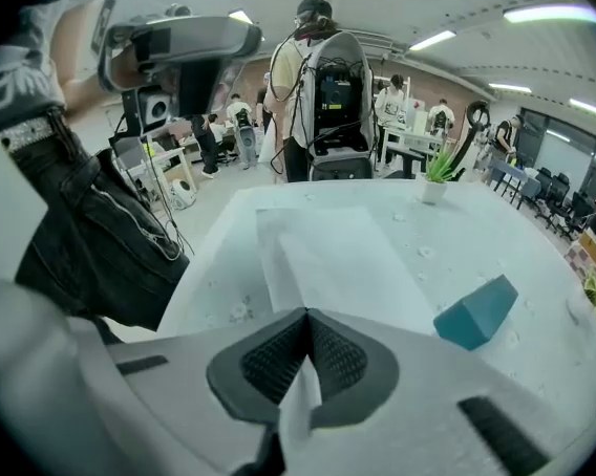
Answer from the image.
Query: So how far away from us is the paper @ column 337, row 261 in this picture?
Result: Roughly 17.5 centimeters.
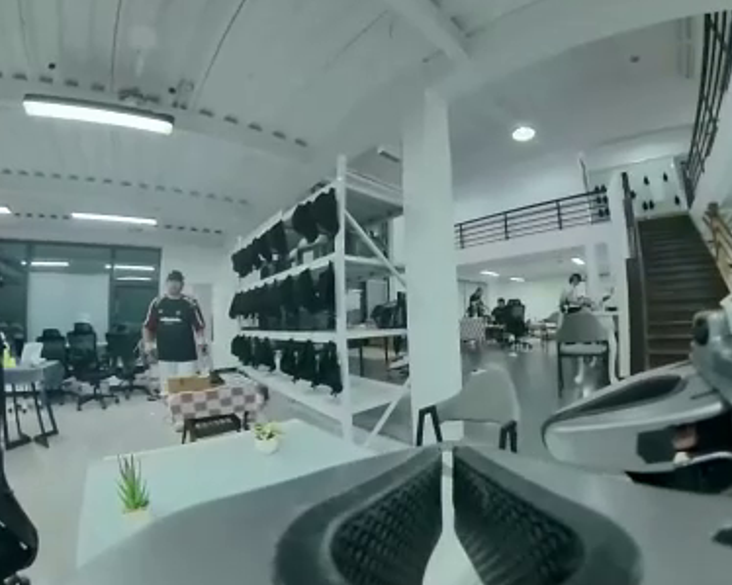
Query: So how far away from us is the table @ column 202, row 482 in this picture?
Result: Roughly 56.7 centimeters.
